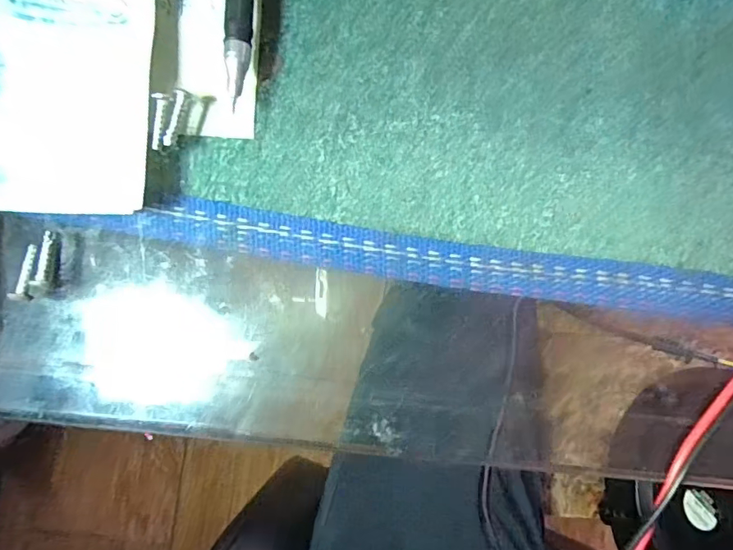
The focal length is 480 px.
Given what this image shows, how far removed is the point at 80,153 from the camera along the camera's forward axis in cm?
13.6

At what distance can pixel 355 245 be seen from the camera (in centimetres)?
15.2

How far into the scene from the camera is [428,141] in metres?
0.15

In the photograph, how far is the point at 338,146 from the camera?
0.492ft

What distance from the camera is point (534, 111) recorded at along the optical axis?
150 millimetres

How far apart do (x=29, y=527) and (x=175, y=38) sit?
3.076 feet

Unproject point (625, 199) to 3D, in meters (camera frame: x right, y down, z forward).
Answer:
(0.082, -0.024, 0.150)

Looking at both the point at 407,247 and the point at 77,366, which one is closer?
the point at 407,247

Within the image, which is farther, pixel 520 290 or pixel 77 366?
pixel 77 366

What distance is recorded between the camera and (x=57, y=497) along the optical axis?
0.81 metres

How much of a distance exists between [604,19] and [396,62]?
6.8 cm

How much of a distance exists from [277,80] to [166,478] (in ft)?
2.74

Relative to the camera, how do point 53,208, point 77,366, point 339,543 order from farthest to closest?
point 339,543 > point 77,366 > point 53,208

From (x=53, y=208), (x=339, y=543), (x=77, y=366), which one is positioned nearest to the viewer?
(x=53, y=208)

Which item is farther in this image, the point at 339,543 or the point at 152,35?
the point at 339,543

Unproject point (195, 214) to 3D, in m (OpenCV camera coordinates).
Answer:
(-0.053, -0.019, 0.150)

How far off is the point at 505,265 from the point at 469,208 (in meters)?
0.02

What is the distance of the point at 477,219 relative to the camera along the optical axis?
5.97 inches

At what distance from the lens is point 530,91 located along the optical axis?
0.15 metres

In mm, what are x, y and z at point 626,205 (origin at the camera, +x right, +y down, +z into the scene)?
(82, -22, 151)

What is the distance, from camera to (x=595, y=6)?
15.1 centimetres

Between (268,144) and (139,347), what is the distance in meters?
0.16

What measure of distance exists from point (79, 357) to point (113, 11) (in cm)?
14.3
